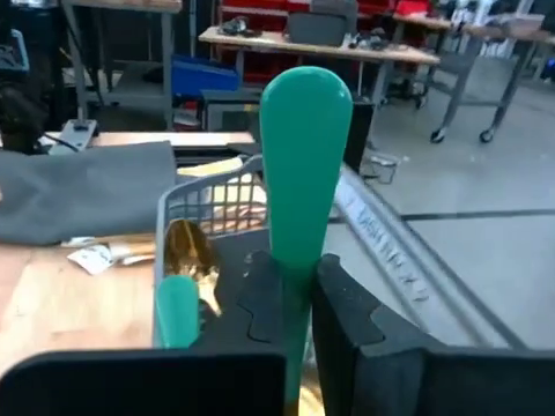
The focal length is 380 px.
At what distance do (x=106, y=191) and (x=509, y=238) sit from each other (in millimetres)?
2282

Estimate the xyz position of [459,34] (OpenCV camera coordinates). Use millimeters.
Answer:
(1500, -1440, 3150)

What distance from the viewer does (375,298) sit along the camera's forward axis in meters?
0.079

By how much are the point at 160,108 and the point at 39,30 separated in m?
0.844

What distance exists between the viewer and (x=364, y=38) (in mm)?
2942

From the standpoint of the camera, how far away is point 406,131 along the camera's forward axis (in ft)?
11.951

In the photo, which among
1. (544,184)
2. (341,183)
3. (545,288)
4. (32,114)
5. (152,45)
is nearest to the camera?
(341,183)

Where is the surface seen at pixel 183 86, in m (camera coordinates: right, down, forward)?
(-0.681, -0.878, 2.638)

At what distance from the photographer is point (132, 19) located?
126.65 inches

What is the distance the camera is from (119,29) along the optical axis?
3.232 metres

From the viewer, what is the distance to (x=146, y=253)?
0.407 m

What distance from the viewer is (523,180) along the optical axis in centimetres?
289.2

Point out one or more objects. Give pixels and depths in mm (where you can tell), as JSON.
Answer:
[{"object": "green handle", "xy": [176, 312]}, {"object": "green-handled utensil", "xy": [305, 150], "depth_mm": 88}]

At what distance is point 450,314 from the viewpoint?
109mm

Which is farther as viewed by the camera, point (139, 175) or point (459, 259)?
point (459, 259)

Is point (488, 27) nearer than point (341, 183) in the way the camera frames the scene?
No

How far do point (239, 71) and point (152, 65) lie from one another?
0.846 metres

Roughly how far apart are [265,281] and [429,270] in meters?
0.063
